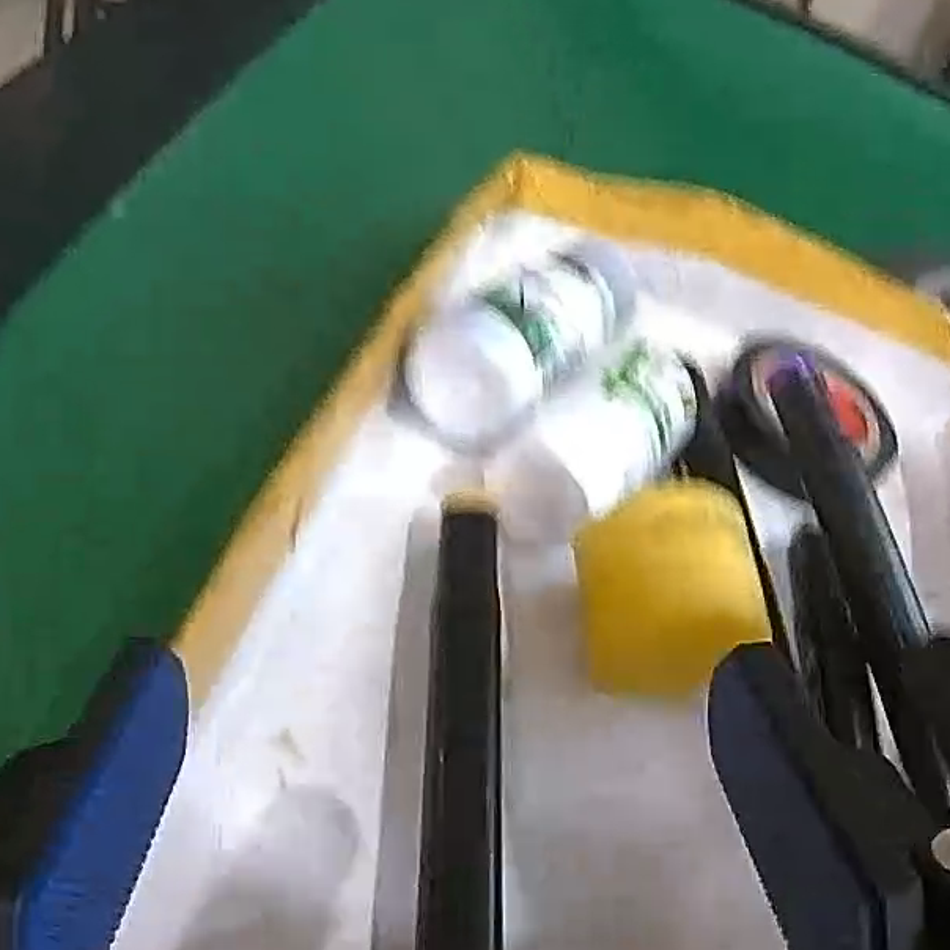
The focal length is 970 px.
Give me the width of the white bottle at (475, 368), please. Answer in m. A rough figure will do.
0.03 m
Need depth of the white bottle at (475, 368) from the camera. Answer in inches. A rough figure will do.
9 in
